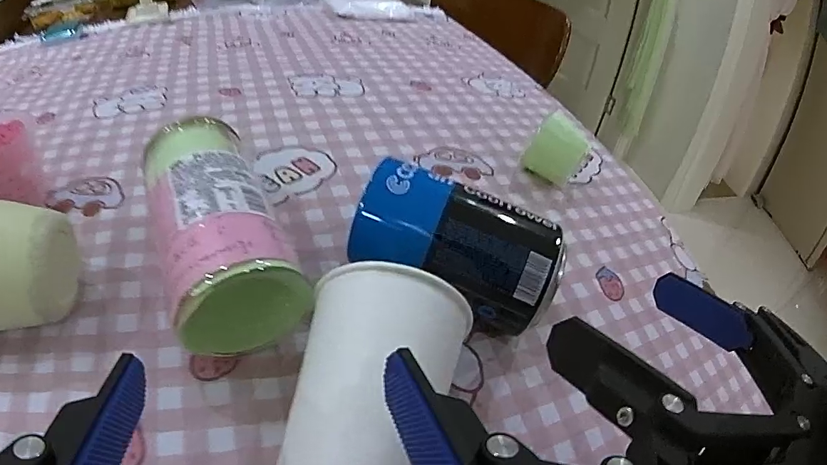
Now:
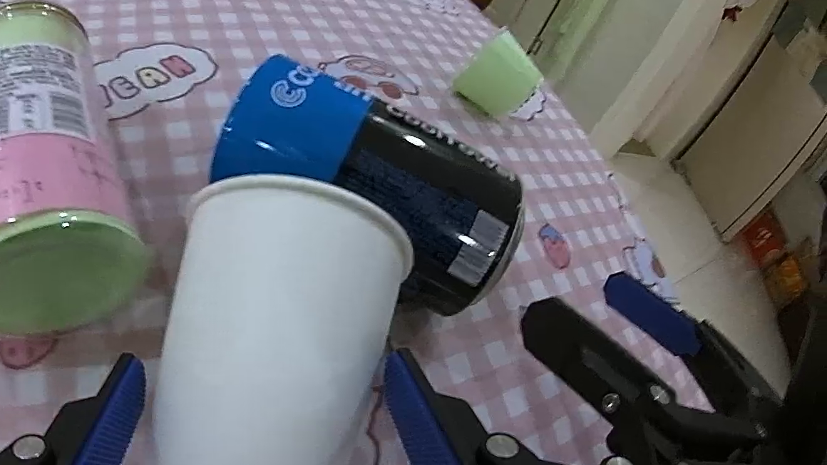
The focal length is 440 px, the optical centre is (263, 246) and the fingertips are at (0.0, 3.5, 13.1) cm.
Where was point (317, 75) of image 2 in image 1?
[415, 169]
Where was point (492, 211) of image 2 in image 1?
[539, 251]
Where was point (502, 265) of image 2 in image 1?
[550, 290]
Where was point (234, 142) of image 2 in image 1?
[364, 220]
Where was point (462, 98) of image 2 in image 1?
[529, 172]
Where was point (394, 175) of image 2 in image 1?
[473, 235]
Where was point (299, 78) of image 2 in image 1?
[404, 173]
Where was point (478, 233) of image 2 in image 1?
[532, 267]
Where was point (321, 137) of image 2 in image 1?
[420, 214]
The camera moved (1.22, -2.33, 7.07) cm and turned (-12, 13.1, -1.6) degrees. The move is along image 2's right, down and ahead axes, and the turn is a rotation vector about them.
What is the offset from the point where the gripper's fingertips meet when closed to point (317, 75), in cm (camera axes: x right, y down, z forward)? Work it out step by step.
Same point in image 1: (415, 169)
Lens distortion: small
Without the rotation = (415, 169) rotated by (12, -13.1, 1.6) degrees = (317, 78)
Shift in y = 78 - 75 = 3 px, too small to triangulate
Depth by eye: about 15.2 cm
Right of the camera: about 2.0 cm
Down from the camera: about -6.3 cm
Offset = (right, down, depth) - fingertips = (2.0, -6.3, 15.2) - (0.0, 3.5, 13.1) = (2.0, -9.8, 2.1) cm
Between the fingers? no
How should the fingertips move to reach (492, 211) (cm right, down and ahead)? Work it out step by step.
Same point in image 1: (539, 251)
Lens distortion: too large to triangulate
Depth by eye: about 13.4 cm
Right of the camera: about 7.7 cm
Down from the camera: about -1.2 cm
Offset = (right, down, depth) - fingertips = (7.7, -1.2, 13.4) - (0.0, 3.5, 13.1) = (7.7, -4.7, 0.3) cm
Between the fingers? no
